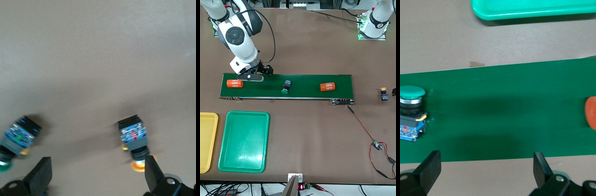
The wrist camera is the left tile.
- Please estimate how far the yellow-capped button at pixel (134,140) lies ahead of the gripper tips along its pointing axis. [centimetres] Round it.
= 6
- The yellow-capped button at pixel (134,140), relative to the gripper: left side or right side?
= right
